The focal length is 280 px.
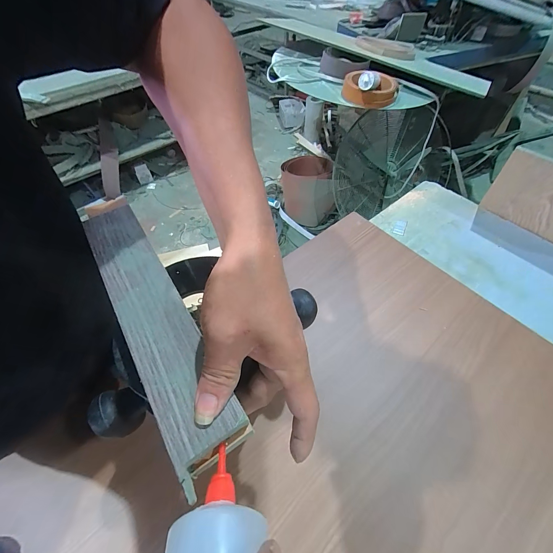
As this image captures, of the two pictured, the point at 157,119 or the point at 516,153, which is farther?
the point at 157,119

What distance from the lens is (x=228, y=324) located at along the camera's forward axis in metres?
0.176

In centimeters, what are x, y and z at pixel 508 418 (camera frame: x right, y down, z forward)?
(37.7, 23.0, 45.5)

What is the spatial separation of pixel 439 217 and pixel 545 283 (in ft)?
0.950

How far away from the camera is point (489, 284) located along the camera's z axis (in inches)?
26.81

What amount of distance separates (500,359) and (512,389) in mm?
50

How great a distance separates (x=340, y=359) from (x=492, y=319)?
0.310m

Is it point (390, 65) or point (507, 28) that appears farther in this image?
point (507, 28)

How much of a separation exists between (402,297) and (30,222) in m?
0.593

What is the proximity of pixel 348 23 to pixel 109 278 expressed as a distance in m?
2.006

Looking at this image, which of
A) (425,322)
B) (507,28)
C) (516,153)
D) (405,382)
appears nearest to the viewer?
(405,382)

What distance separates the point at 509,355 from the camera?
51.1cm

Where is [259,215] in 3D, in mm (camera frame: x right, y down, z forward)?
(-12, -42, 197)

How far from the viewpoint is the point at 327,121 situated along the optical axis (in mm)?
2186

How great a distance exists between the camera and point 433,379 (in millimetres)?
490

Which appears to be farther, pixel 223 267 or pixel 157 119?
pixel 157 119

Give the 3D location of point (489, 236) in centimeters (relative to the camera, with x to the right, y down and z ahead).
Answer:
(58.4, -11.0, 77.2)

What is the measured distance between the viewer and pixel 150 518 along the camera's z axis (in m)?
0.391

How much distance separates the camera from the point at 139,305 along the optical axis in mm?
245

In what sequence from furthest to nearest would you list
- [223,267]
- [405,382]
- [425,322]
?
[425,322] → [405,382] → [223,267]

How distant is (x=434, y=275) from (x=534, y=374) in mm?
240

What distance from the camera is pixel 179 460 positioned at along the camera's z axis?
0.588ft

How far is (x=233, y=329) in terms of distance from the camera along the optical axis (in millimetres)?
177
